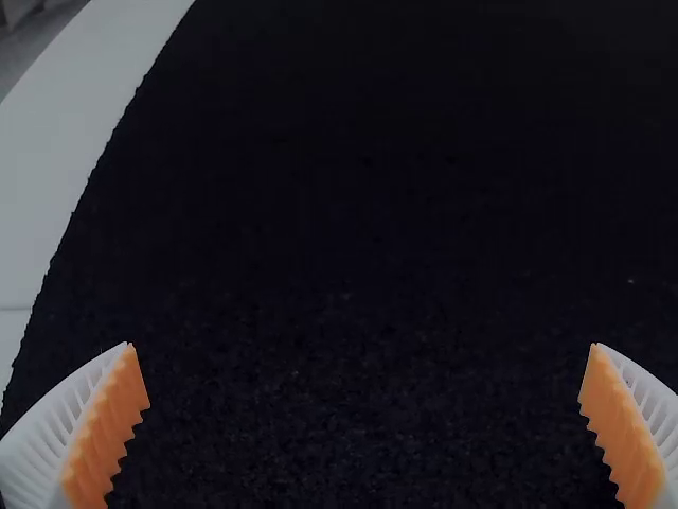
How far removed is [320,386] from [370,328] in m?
0.037

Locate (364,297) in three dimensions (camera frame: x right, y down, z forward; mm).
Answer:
(-2, 15, 276)

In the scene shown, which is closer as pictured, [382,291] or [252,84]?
[382,291]

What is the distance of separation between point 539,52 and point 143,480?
0.439 m

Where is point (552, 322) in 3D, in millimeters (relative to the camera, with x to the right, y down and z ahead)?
(86, 27, 263)

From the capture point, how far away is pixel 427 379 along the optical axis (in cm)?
24.5

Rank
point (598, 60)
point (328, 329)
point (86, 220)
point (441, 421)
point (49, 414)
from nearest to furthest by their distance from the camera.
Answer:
point (49, 414) < point (441, 421) < point (328, 329) < point (86, 220) < point (598, 60)

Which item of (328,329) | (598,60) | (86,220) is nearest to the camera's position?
(328,329)

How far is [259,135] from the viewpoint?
37.2 centimetres

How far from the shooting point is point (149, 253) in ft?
0.985

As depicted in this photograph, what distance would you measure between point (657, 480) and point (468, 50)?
0.431 m

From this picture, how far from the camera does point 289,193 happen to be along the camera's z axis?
330 millimetres

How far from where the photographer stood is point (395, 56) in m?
0.446

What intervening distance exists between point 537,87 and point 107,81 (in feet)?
1.250

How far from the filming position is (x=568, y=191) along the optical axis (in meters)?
0.327

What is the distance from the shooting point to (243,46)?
1.556ft

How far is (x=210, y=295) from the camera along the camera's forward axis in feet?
0.915

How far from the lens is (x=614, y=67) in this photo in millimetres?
444

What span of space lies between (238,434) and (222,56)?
0.350 metres

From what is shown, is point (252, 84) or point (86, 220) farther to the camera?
point (252, 84)

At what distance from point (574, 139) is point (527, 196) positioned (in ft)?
0.252

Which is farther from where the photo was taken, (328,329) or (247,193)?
(247,193)

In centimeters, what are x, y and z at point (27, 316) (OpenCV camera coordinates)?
(-20.1, 3.0, 28.5)
